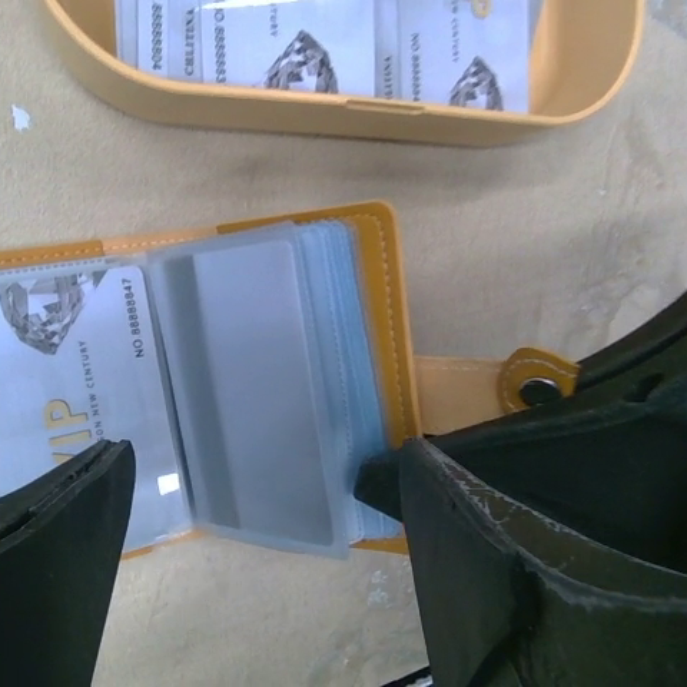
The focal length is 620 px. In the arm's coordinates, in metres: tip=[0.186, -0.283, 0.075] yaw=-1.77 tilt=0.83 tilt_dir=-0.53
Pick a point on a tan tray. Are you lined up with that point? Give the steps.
Tan tray: at (588, 29)
Where the gripper would land, going straight down: (232, 429)
Offset right in the image: about 0.130 m
Offset up in the image: about 0.135 m
Image right, in the arm's axes = (cos(yaw), sin(yaw)) = (cos(-1.77), sin(-1.77)) = (-0.198, -0.980)
Image up, in the arm's axes = (-sin(yaw), cos(yaw)) = (0.980, -0.198)
Move = offset right * image right + offset up * image up = 0.130 * (-0.198, -0.980) + 0.135 * (0.980, -0.198) = (0.107, -0.154) m
Target = tip + move = (0.186, -0.283) + (0.107, -0.154) = (0.293, -0.437) m
Distance to move = sqrt(0.107^2 + (-0.154)^2) = 0.188 m
Lined up (within 0.02 m)? 0.188 >= 0.02, so no
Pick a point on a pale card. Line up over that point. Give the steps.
Pale card: at (53, 347)
Where the gripper would land, going straight down: (232, 429)
Offset right in the image: about -0.050 m
Offset up in the image: about 0.024 m
Image right, in the arm's axes = (cos(yaw), sin(yaw)) = (cos(-1.77), sin(-1.77)) = (-0.198, -0.980)
Image up, in the arm's axes = (-sin(yaw), cos(yaw)) = (0.980, -0.198)
Move = offset right * image right + offset up * image up = -0.050 * (-0.198, -0.980) + 0.024 * (0.980, -0.198) = (0.033, 0.044) m
Target = tip + move = (0.186, -0.283) + (0.033, 0.044) = (0.219, -0.239) m
Distance to move = sqrt(0.033^2 + 0.044^2) = 0.055 m
Lined up to begin with (within 0.02 m)? 0.055 >= 0.02, so no
